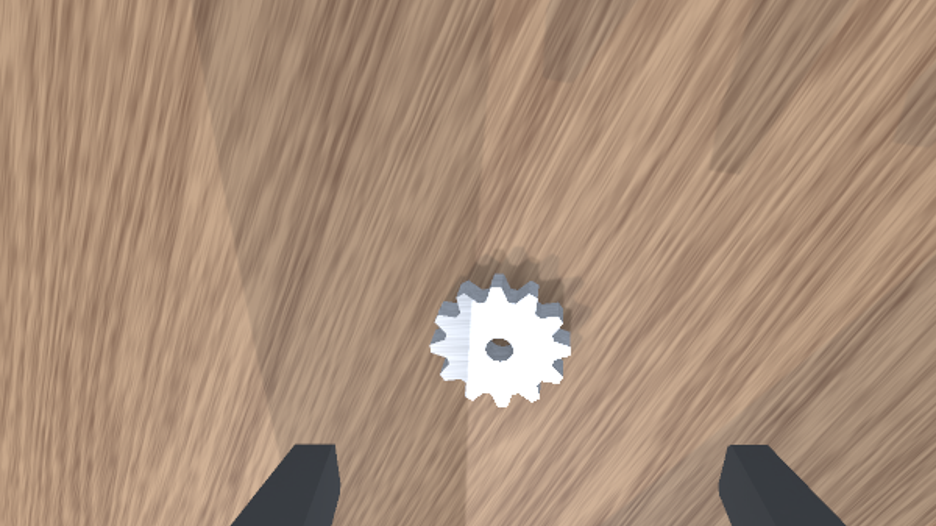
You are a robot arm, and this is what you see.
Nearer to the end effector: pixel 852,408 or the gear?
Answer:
gear
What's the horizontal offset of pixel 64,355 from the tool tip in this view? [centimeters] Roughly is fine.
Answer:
16 left
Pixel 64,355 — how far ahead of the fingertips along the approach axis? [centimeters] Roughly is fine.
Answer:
8
